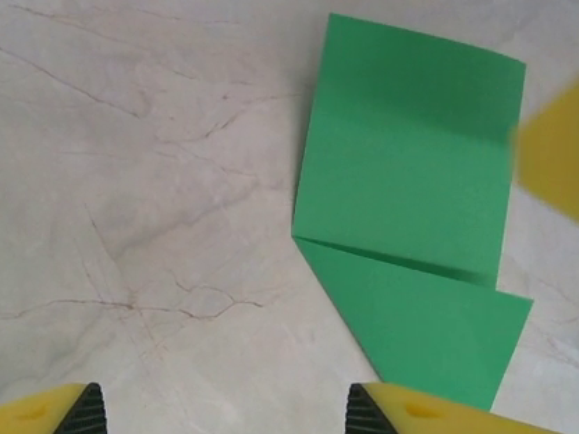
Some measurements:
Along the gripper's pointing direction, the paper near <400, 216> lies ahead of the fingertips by 13.3 centimeters.
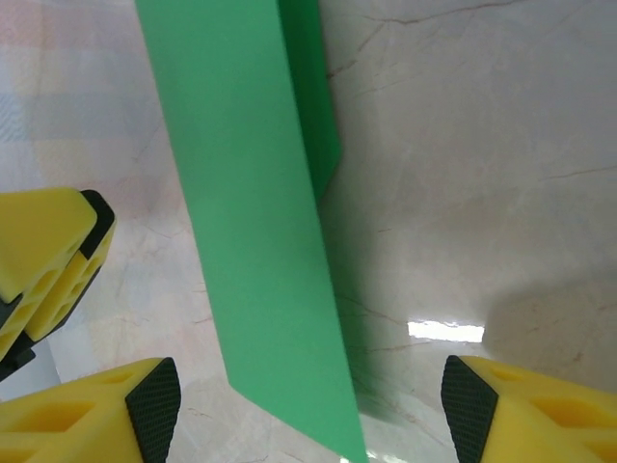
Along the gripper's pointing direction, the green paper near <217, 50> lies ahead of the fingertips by 7.2 centimeters.
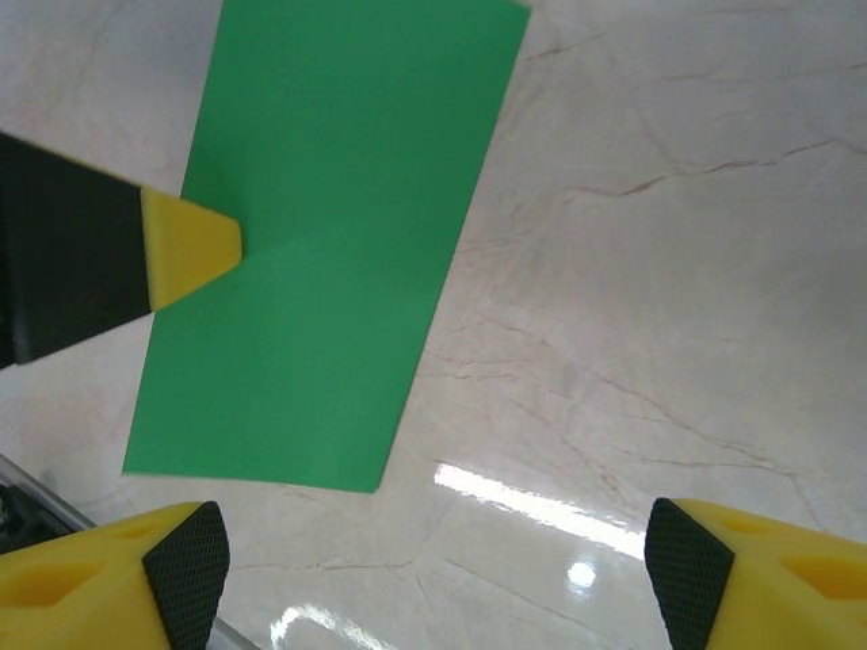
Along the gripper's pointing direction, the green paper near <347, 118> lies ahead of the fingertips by 12.5 centimeters.
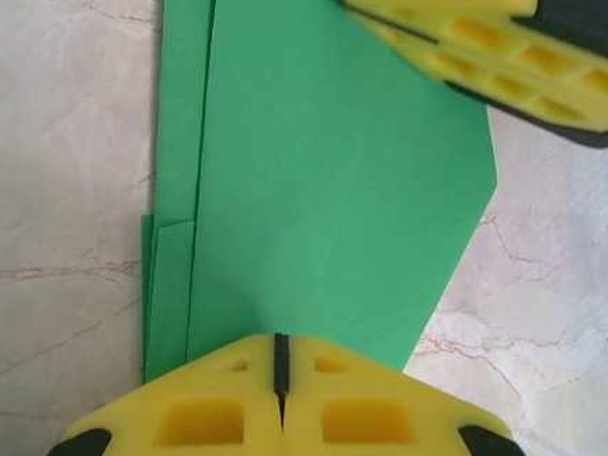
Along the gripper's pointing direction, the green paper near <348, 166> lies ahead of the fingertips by 2.9 centimeters.
